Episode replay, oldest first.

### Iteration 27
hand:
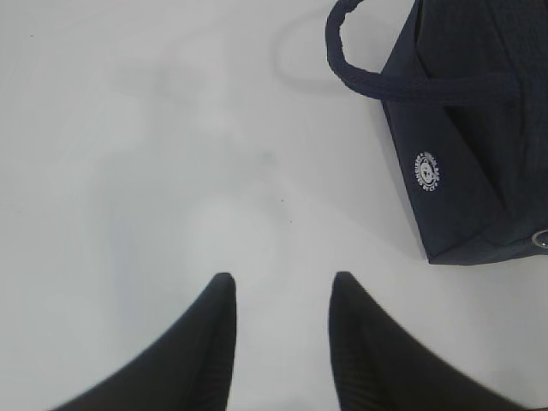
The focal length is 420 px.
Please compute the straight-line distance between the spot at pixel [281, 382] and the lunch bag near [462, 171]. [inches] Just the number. 9.0
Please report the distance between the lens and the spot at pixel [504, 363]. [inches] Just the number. 14.1
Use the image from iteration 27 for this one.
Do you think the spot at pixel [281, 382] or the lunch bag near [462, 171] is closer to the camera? lunch bag near [462, 171]

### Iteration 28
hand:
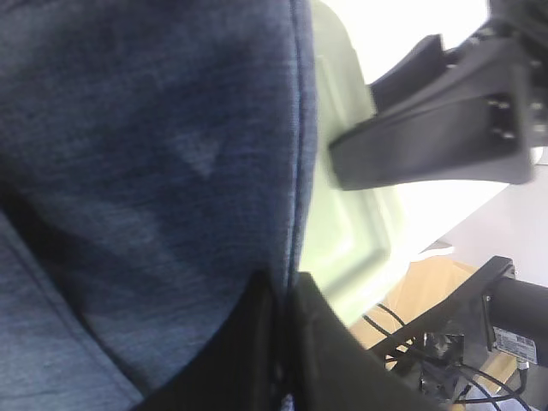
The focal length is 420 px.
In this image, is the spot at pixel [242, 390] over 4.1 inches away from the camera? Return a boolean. false
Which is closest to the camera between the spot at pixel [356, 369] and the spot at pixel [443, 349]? spot at pixel [356, 369]
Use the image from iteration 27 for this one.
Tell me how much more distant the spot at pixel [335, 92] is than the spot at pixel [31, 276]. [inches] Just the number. 2.7
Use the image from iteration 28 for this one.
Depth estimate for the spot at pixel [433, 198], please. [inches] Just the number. 21.5
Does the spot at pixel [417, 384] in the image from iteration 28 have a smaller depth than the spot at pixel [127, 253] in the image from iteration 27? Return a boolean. false
